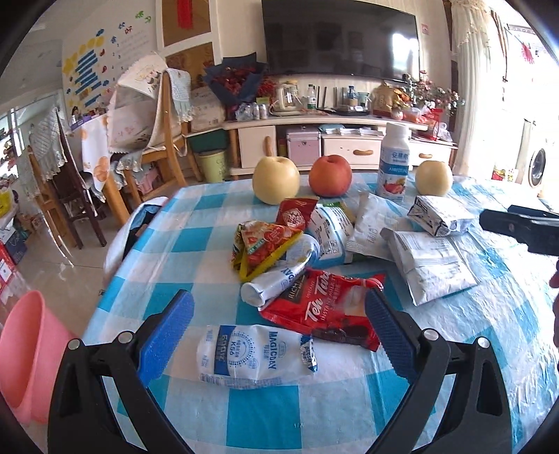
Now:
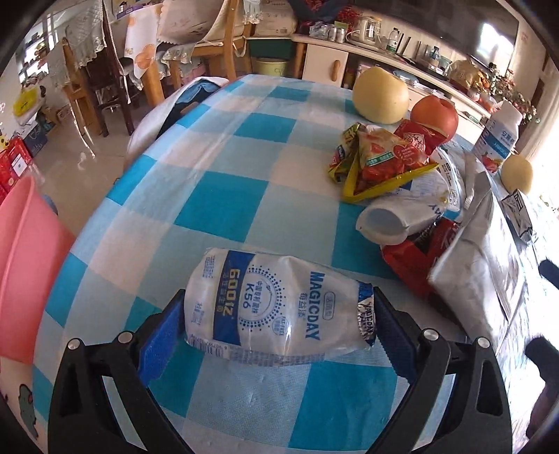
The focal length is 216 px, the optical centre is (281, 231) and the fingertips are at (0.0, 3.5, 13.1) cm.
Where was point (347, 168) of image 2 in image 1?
[241, 259]
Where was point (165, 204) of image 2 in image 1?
[135, 308]
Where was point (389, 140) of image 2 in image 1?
[260, 230]
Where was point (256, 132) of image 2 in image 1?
[186, 245]
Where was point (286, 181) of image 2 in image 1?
[205, 279]
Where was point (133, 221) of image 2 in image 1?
[118, 321]
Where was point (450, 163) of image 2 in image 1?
[331, 217]
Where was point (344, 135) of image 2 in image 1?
[234, 236]
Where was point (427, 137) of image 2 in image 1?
[301, 208]
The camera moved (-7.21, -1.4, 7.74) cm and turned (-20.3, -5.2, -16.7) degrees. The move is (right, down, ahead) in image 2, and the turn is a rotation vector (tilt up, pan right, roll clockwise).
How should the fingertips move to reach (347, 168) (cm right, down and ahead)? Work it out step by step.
In image 1: (241, 259)
Lens distortion: too large to triangulate
Estimated depth ≈ 16.2 cm
Right of the camera ≈ 5.3 cm
Down from the camera ≈ -5.0 cm
From the fingertips = (right, down, depth) − fingertips = (5.3, -5.0, 16.2) − (0.0, 3.5, 13.1) = (5.3, -8.5, 3.1) cm
Between the fingers? no
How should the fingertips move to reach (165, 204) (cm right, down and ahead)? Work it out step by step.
In image 1: (135, 308)
Lens distortion: too large to triangulate
Estimated depth ≈ 14.9 cm
Right of the camera ≈ -9.0 cm
Down from the camera ≈ -2.1 cm
From the fingertips = (right, down, depth) − fingertips = (-9.0, -2.1, 14.9) − (0.0, 3.5, 13.1) = (-9.0, -5.6, 1.8) cm
Between the fingers? no
